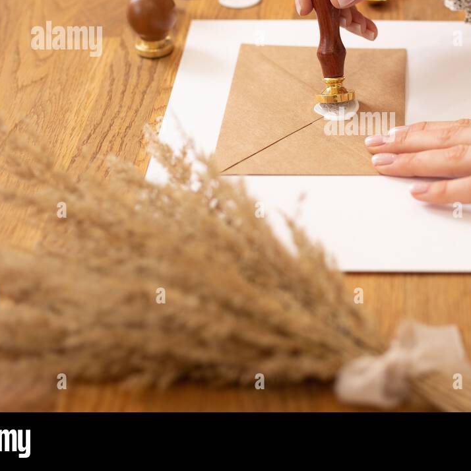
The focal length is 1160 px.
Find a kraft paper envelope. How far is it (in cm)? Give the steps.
Location: (291, 119)
Edge pixels: (219, 130), (403, 91)
Size in the image = √((403 - 219)² + (130 - 91)²) = 188 px
Real size ≈ 10.8 cm
Distance from the camera = focal length × real size / size in the image = 1160 × 10.8 / 188 = 66.6 cm
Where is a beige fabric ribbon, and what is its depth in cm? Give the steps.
Location: (402, 365)
Edge pixels: (336, 396), (460, 337)
Size in the image = √((460 - 336)² + (396 - 337)²) = 137 px
Real size ≈ 5.8 cm
Distance from the camera = focal length × real size / size in the image = 1160 × 5.8 / 137 = 49.1 cm
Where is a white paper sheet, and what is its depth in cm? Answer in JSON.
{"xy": [367, 197], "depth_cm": 60.2}
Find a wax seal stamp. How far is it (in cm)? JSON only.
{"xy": [330, 45], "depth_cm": 66.6}
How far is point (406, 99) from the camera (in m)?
0.68
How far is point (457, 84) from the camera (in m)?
0.69
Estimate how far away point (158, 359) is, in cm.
49.5
